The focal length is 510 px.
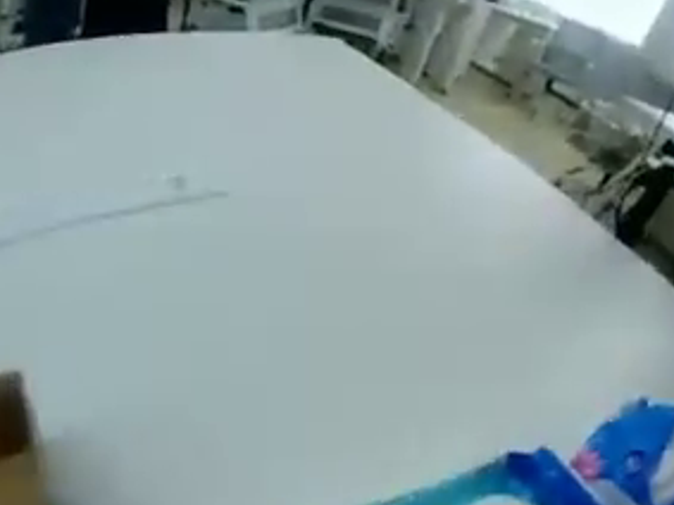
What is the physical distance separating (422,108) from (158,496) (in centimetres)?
70.8

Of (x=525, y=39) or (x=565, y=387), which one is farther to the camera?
(x=525, y=39)

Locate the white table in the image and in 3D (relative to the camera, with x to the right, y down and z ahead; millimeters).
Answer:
[213, 272], at (-95, 12, 375)

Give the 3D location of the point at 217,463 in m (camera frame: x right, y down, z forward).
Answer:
(-0.071, 0.107, 0.252)

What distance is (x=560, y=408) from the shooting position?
32.3cm

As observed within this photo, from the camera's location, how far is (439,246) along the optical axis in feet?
1.53

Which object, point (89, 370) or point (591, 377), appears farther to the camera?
point (591, 377)

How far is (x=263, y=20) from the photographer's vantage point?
88.48 inches

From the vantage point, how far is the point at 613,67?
3.77 meters

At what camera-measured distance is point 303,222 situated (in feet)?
1.48

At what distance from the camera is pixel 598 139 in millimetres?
2163

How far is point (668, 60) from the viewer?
3496 mm

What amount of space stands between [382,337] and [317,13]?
2.77m

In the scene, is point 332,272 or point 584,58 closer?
point 332,272

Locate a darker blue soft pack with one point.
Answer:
[665,465]

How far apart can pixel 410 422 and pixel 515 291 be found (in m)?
0.19

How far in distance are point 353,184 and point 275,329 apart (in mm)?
230

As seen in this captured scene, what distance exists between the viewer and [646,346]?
15.99 inches

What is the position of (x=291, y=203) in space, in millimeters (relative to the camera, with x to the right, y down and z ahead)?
(-44, -46, 474)
